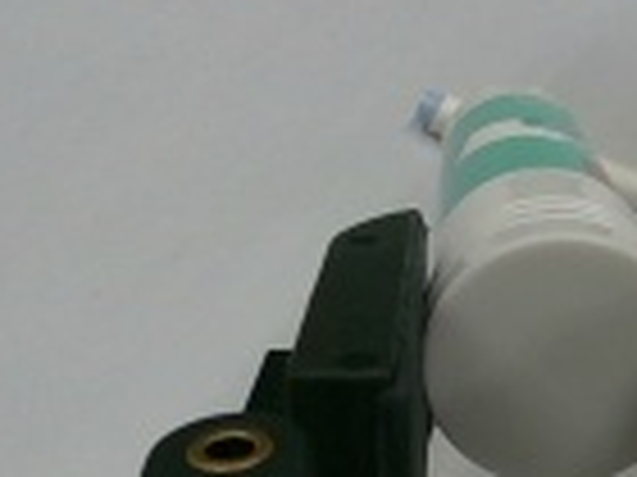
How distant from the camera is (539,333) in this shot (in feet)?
0.303

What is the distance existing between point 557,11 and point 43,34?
17.9 cm

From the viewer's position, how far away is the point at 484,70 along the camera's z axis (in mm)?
334

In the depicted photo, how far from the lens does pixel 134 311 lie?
0.266 meters

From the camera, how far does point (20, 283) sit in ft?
0.907

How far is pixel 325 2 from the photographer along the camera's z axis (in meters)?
0.371

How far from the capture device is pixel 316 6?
1.207ft

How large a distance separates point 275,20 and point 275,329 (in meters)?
0.145

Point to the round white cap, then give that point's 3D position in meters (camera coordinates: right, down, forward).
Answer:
(552, 311), at (0.022, 0.007, 0.092)

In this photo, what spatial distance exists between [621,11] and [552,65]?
1.74 inches

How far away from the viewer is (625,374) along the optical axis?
9.2cm

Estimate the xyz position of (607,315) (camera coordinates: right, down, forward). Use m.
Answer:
(0.028, 0.007, 0.091)

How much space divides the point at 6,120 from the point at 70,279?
0.078 m

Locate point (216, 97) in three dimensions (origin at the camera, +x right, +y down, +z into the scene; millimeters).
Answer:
(-31, -44, 332)

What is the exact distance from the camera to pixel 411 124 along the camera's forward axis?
1.036 ft
